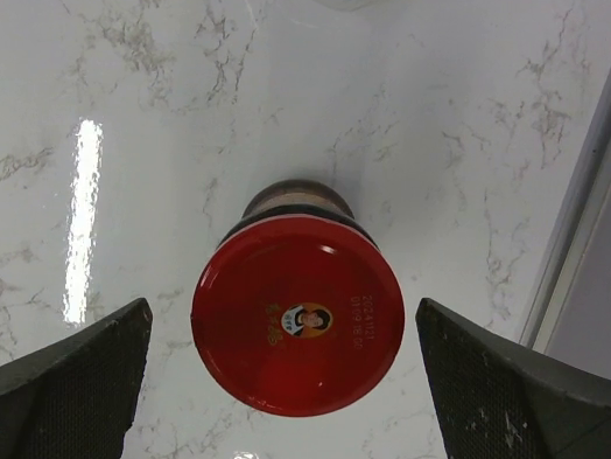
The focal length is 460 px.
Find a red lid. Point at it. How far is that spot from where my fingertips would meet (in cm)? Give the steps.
Where the fingertips would meet: pixel (281, 311), depth ≈ 14.9 cm
Red lid: pixel (297, 313), depth ≈ 13.9 cm
Ahead = object depth − fingertip depth = 13.9 − 14.9 = -1.0 cm
Right of the fingertips ≈ 0.5 cm
Down from the fingertips ≈ -0.1 cm
Straight-line distance = √(ahead² + right² + down²) = √((-1.0)² + 0.5² + (-0.1)²) = 1.1 cm
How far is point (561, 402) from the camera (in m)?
0.07
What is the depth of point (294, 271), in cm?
13.5
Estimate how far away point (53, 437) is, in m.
0.09
